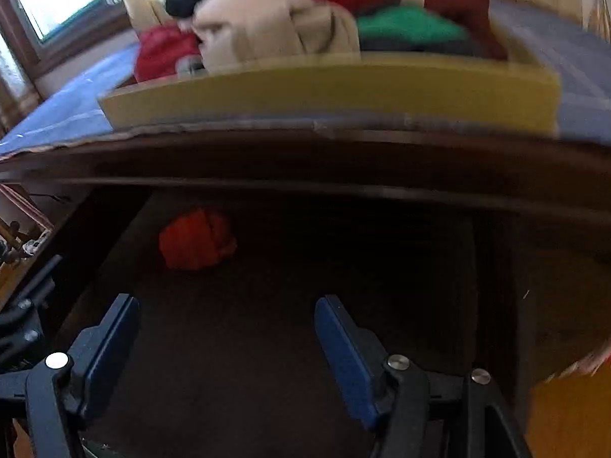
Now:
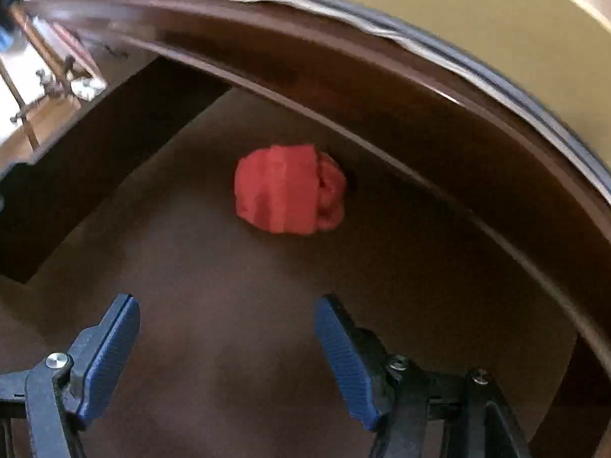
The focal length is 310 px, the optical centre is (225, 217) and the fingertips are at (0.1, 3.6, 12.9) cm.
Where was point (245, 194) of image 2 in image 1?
[169, 252]
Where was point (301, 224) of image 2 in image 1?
[209, 258]
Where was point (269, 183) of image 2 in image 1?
[180, 239]
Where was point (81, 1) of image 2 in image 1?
[33, 159]
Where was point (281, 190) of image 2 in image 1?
[189, 241]
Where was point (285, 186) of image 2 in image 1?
[191, 238]
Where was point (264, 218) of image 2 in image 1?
[185, 262]
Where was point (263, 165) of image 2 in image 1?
[174, 231]
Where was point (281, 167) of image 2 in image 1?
[185, 228]
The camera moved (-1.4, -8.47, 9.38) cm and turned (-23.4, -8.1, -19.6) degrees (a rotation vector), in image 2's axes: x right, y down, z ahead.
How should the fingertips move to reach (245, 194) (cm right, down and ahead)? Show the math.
Match in image 1: (169, 252)
Lens distortion: small
With the camera's turn undone = (169, 252) rotated by (23.4, 8.1, 19.6) degrees = (225, 111)
Parallax in y = 111 − 194 = -83 px
Pixels from centre = 111 − 217 = -106 px
Depth = (focal length × move down − pixels from centre × move ahead) / parallax = (310 × (-8.47) − (-106) × 9.38) / (-83) = (-2625.7 − (-994.28)) / (-83) = -1631.42 / (-83) = 19.7 cm
Right of the camera = (x − centre x) × depth / focal length = (245 − 225) × 19.7 / 310 = 1.3 cm
Down from the camera = (y − centre y) × depth / focal length = (194 − 217) × 19.7 / 310 = -1.5 cm
Offset = (right, down, depth) − fingertips = (1.3, -1.5, 19.7) − (0.1, 3.6, 12.9) = (1.2, -5.1, 6.8) cm
Between the fingers? no
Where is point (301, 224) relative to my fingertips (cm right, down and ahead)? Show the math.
Match in image 1: (209, 258)
Lens distortion: small
With the camera's turn undone = (209, 258) rotated by (23.4, 8.1, 19.6) degrees = (262, 131)
Parallax in y = 131 − 224 = -93 px
Pixels from centre = 131 − 217 = -86 px
Depth = (focal length × move down − pixels from centre × move ahead) / parallax = (310 × (-8.47) − (-86) × 9.38) / (-93) = (-2625.7 − (-806.68)) / (-93) = -1819.02 / (-93) = 19.6 cm
Right of the camera = (x − centre x) × depth / focal length = (301 − 225) × 19.6 / 310 = 4.8 cm
Down from the camera = (y − centre y) × depth / focal length = (224 − 217) × 19.6 / 310 = 0.4 cm
Offset = (right, down, depth) − fingertips = (4.8, 0.4, 19.6) − (0.1, 3.6, 12.9) = (4.7, -3.2, 6.7) cm
Between the fingers? no
